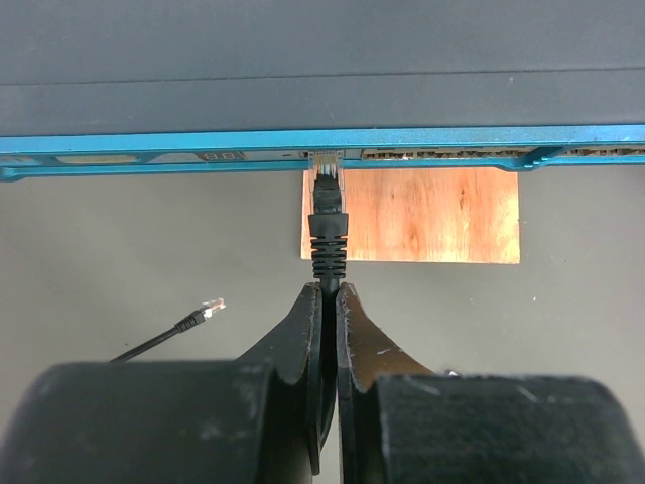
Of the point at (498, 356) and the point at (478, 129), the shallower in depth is the point at (478, 129).
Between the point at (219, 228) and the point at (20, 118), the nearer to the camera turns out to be the point at (20, 118).
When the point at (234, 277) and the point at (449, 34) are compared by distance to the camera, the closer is the point at (449, 34).
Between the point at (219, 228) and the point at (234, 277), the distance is 0.05 m.
